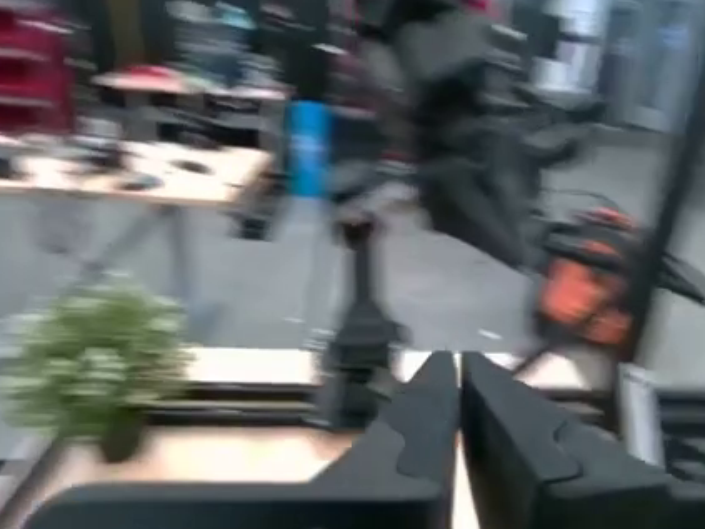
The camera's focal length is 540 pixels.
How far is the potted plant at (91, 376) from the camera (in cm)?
57.2
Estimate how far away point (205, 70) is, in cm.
452.1
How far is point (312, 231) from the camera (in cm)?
379.8
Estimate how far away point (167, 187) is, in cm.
186.3
